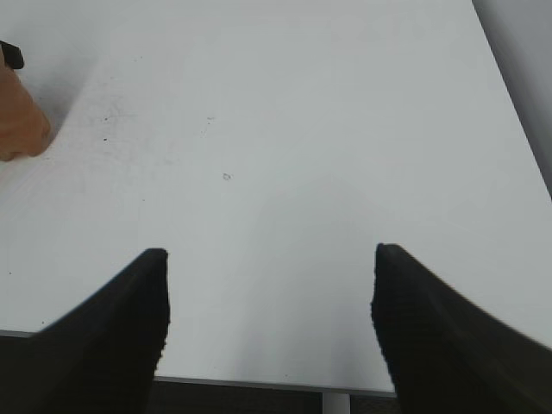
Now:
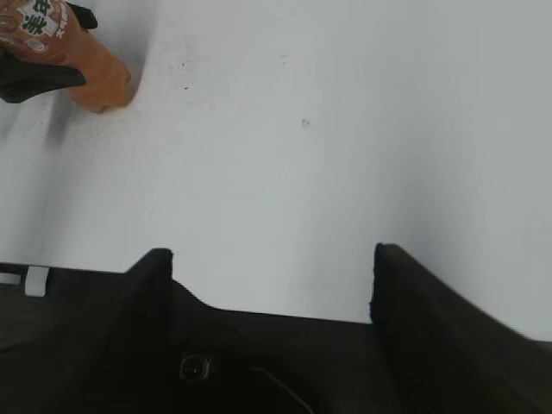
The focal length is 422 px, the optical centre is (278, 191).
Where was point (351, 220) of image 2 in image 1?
[274, 268]
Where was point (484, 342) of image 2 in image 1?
on the gripper
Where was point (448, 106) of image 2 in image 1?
[364, 166]
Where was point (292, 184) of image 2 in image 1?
[213, 231]
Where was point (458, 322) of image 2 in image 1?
on the gripper
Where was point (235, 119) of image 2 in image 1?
[157, 169]
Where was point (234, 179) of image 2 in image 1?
[148, 227]
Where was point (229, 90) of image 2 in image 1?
[153, 143]
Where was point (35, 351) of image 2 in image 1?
on the gripper
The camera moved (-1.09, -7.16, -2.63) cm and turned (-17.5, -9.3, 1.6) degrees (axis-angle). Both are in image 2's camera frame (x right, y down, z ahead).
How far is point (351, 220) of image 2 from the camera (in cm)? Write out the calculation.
In image 1: (274, 268)
Lens distortion: small
Without the rotation = (274, 268) rotated by (17.5, 9.3, -1.6) degrees = (344, 137)
Shift in y = 137 - 220 = -83 px
Pixels from centre = 137 - 191 = -54 px
Depth = (focal length * move down - pixels from centre * move ahead) / shift = (422 * (-7.16) - (-54) * (-2.63)) / (-83) = (-3021.52 - 142.02) / (-83) = -3163.54 / (-83) = 38.1 cm
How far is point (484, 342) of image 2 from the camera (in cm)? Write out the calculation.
In image 1: it moves with the camera, so can't triangulate
Depth: about 7.3 cm
